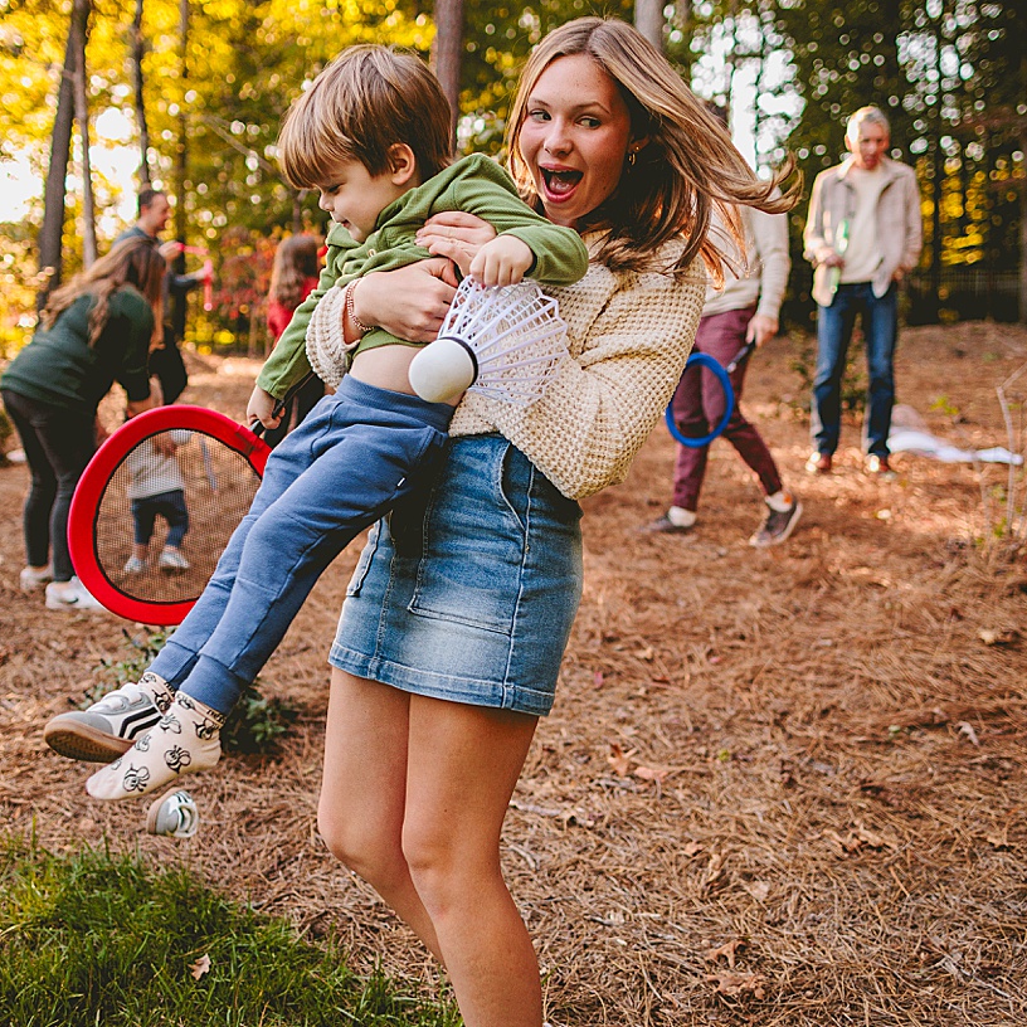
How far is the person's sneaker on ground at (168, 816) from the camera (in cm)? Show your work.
Edge pixels: (146, 816), (198, 816)
Actual size: about 9.1 cm
Size in pixels = 198 - 146 = 52 px
Focal length: about 970 px
Depth = focal length * actual size / size in pixels = 970 * 9.1 / 52 = 169.8 cm
